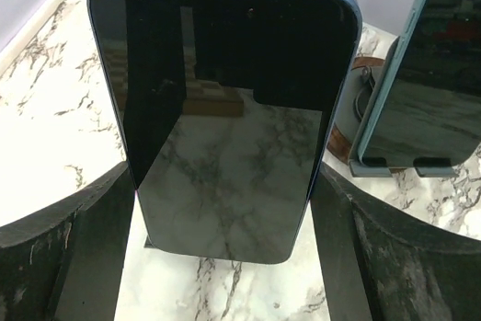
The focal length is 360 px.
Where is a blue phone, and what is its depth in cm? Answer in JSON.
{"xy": [227, 62], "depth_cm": 9.9}
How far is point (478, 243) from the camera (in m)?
0.069
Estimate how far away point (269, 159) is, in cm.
12.6
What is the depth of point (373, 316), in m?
0.080
